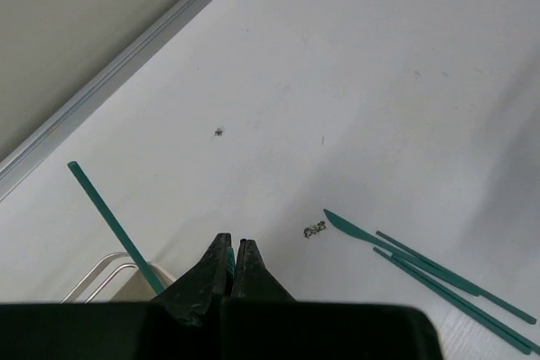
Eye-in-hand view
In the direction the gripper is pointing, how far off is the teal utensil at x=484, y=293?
3.6 in

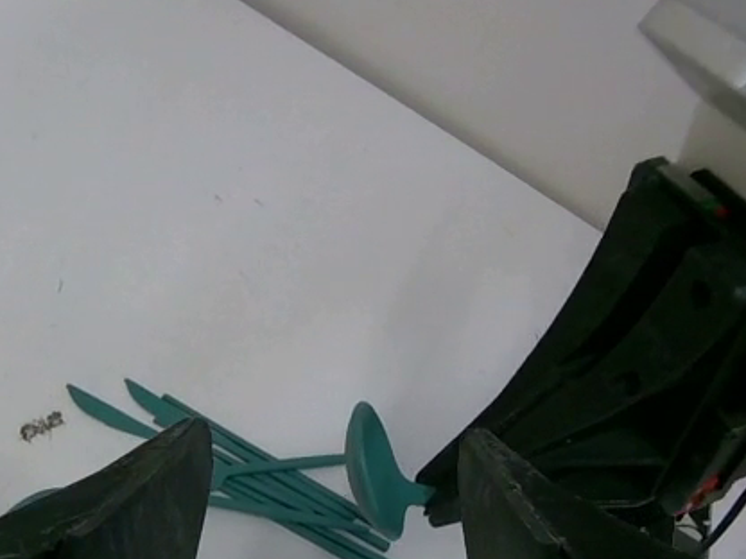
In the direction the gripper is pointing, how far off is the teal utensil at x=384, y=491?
0.9 in

